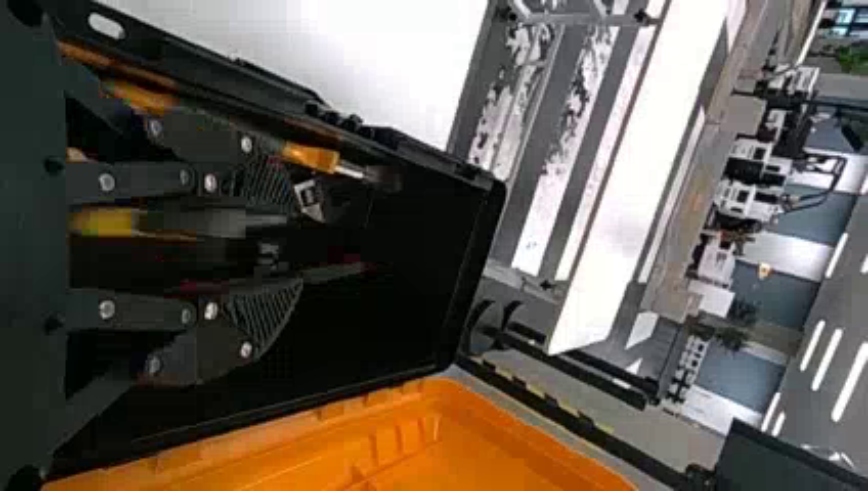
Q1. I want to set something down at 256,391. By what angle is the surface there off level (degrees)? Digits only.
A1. 78

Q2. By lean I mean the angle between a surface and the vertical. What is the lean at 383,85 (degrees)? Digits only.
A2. 90

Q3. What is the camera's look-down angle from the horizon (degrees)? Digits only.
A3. 35

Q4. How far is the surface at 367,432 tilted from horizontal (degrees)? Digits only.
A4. 48

